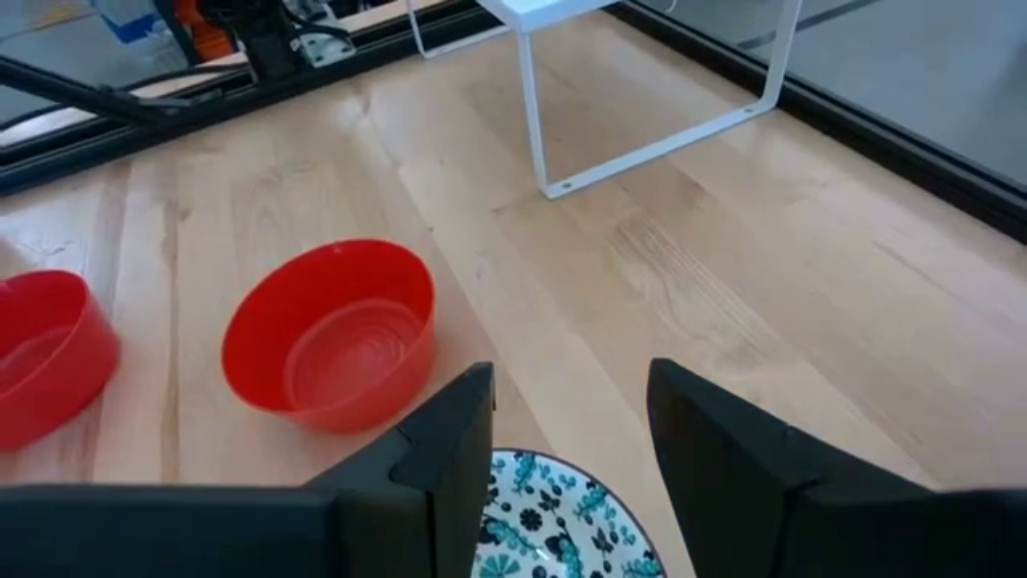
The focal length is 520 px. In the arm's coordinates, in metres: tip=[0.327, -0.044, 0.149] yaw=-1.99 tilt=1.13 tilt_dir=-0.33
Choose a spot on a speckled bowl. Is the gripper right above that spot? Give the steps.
Speckled bowl: pixel (562, 532)
Spot straight below the gripper: (601, 548)
Error right in the picture: about -0.015 m
Error up in the picture: about 0.011 m
Picture right, in the arm's axes = (cos(yaw), sin(yaw)) = (cos(-1.99), sin(-1.99)) = (-0.407, -0.913)
Picture up, in the arm's axes = (-sin(yaw), cos(yaw)) = (0.913, -0.407)
Move = error right * picture right + error up * picture up = -0.015 * (-0.407, -0.913) + 0.011 * (0.913, -0.407) = (0.016, 0.009) m
Goal = tip + move = (0.327, -0.044) + (0.016, 0.009) = (0.343, -0.035) m
Length of the move = sqrt(0.016^2 + 0.009^2) = 0.018 m
Lined up (within 0.02 m)? 0.018 < 0.02, so yes
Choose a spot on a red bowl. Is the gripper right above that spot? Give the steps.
Red bowl: pixel (329, 342)
Spot straight below the gripper: (601, 548)
Error right in the picture: about -0.155 m
Error up in the picture: about 0.139 m
Picture right, in the arm's axes = (cos(yaw), sin(yaw)) = (cos(-1.99), sin(-1.99)) = (-0.407, -0.913)
Picture up, in the arm's axes = (-sin(yaw), cos(yaw)) = (0.913, -0.407)
Move = error right * picture right + error up * picture up = -0.155 * (-0.407, -0.913) + 0.139 * (0.913, -0.407) = (0.190, 0.085) m
Goal = tip + move = (0.327, -0.044) + (0.190, 0.085) = (0.517, 0.041) m
Length of the move = sqrt(0.190^2 + 0.085^2) = 0.208 m
Lined up (within 0.02 m)? 0.208 >= 0.02, so no
